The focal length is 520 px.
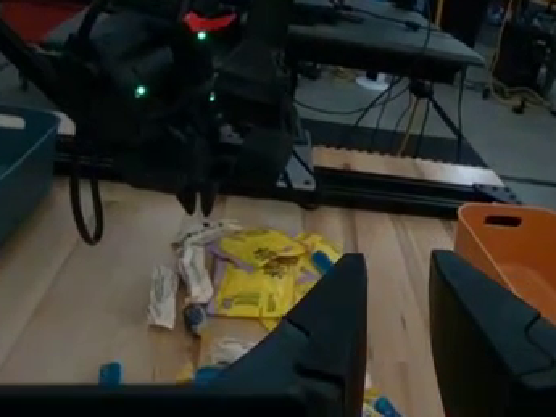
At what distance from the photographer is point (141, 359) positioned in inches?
16.68

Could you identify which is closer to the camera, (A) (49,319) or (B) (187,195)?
(A) (49,319)

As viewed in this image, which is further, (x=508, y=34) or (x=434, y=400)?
(x=508, y=34)

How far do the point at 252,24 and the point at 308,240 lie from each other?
0.247m

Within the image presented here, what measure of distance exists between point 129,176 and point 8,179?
0.127 meters

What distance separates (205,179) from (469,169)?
19.81 inches

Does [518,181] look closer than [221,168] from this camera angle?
No

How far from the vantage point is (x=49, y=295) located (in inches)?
18.64

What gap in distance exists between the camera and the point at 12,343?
423 mm

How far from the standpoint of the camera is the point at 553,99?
14.678 feet

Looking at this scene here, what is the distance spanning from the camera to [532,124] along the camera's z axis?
3.908 metres

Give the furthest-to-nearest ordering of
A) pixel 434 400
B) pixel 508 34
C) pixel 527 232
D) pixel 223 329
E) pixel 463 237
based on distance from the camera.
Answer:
pixel 508 34, pixel 527 232, pixel 463 237, pixel 223 329, pixel 434 400

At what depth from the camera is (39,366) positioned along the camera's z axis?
16.06 inches

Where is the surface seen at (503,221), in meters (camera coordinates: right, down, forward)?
(0.256, 0.015, 0.570)

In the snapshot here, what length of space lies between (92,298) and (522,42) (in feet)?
15.796

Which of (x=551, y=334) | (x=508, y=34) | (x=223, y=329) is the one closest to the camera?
(x=551, y=334)

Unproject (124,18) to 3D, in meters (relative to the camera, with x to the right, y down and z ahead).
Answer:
(-0.104, -0.131, 0.367)

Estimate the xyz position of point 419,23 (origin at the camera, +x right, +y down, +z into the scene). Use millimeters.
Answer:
(314, -409, 1110)

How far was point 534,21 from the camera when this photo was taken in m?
4.373

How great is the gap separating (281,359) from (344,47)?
0.907 metres

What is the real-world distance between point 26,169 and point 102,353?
0.686 ft

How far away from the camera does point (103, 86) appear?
1.175 feet

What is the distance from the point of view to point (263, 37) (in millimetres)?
581
